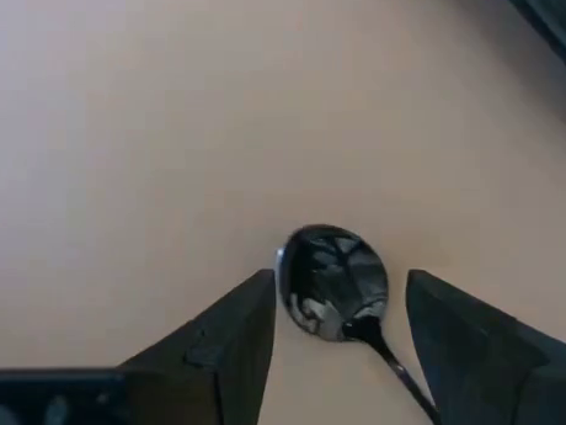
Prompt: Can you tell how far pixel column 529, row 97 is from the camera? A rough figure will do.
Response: 14 cm

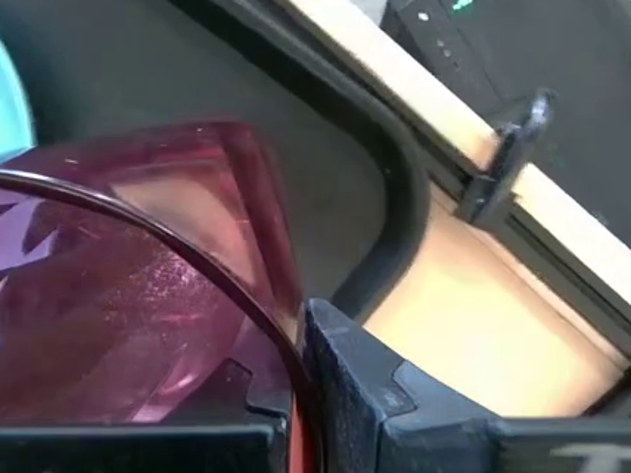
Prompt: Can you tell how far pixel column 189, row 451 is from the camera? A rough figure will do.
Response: 3 cm

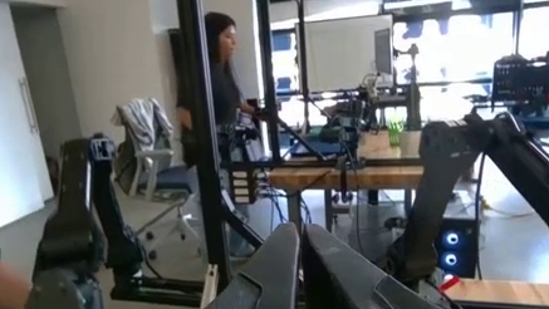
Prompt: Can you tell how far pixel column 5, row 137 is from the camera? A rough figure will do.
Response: 345 cm

